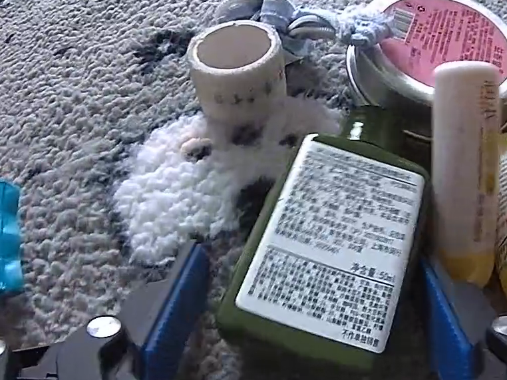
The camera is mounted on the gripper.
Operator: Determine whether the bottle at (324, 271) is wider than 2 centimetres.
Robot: yep
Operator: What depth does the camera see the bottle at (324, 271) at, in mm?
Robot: Maybe 90 millimetres.
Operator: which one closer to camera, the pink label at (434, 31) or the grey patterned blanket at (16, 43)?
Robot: The pink label is closer to the camera.
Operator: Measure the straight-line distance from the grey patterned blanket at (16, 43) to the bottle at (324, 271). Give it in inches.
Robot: Around 8.9 inches, point to point.
